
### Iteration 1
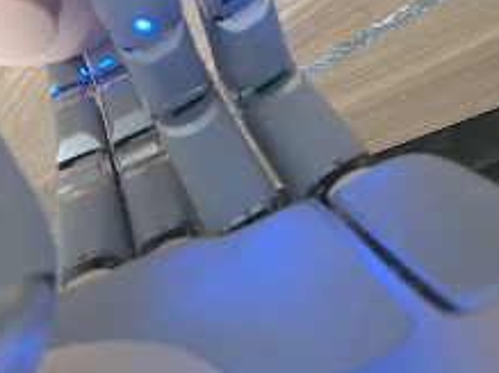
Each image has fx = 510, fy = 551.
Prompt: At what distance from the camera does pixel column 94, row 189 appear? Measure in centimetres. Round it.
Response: about 12 cm

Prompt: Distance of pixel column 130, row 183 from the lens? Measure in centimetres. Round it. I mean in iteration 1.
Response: about 12 cm


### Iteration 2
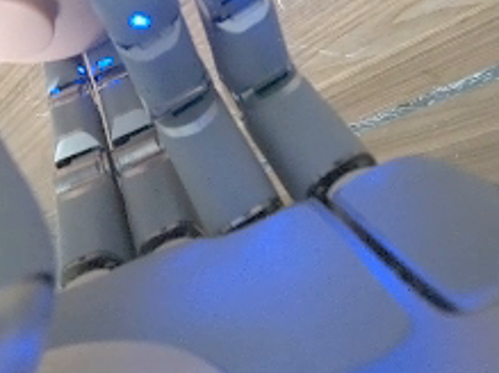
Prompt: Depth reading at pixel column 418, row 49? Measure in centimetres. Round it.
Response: about 29 cm


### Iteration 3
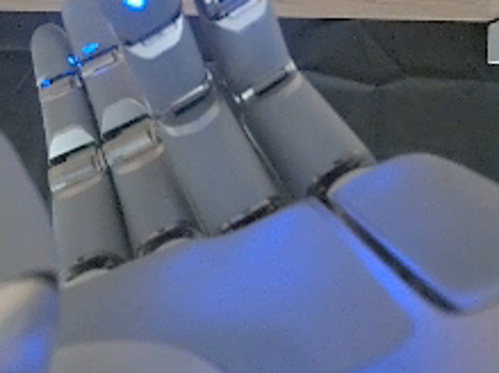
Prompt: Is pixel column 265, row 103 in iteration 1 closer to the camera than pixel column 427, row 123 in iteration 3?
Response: yes

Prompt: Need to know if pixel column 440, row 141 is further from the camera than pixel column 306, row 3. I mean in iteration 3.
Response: yes


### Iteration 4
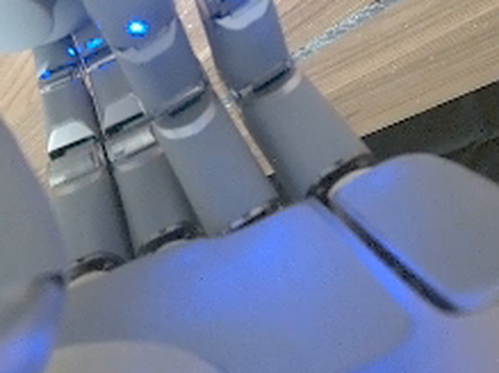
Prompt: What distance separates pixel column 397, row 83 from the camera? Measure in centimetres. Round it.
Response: about 51 cm

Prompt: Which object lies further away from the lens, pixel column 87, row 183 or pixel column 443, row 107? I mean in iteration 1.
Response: pixel column 443, row 107

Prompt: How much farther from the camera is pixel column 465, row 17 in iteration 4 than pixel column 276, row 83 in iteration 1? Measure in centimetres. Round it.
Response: 29 cm

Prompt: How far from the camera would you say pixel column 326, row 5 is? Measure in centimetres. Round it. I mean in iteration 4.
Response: about 35 cm

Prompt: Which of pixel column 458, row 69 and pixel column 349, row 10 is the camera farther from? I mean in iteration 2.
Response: pixel column 458, row 69

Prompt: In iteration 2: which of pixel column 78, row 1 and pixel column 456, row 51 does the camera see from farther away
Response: pixel column 456, row 51

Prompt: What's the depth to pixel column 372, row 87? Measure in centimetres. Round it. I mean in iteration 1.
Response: about 46 cm

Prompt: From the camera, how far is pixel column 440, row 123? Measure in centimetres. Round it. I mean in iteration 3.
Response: about 63 cm

